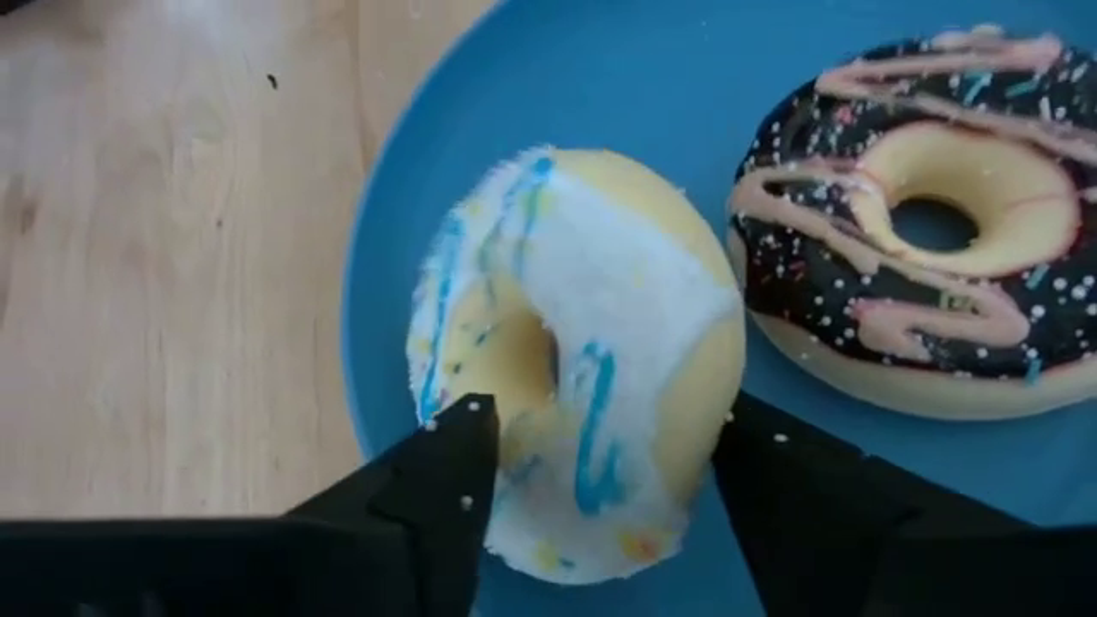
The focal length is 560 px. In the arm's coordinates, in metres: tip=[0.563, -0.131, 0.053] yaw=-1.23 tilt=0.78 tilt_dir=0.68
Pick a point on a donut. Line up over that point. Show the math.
Donut: at (576, 316)
Going straight down, the gripper lands at: (605, 406)
Gap right in the image ≈ 0.002 m
Gap up in the image ≈ 0.009 m
Image right, in the arm's axes = (cos(yaw), sin(yaw)) = (cos(-1.23), sin(-1.23)) = (0.334, -0.942)
Image up, in the arm's axes = (-sin(yaw), cos(yaw)) = (0.942, 0.334)
Move = gap right * image right + gap up * image up = 0.002 * (0.334, -0.942) + 0.009 * (0.942, 0.334) = (0.009, 0.001) m
Goal = tip + move = (0.563, -0.131) + (0.009, 0.001) = (0.572, -0.130) m
Length of the move = sqrt(0.009^2 + 0.001^2) = 0.009 m
Lined up before moving (within 0.02 m)? 0.009 < 0.02, so yes
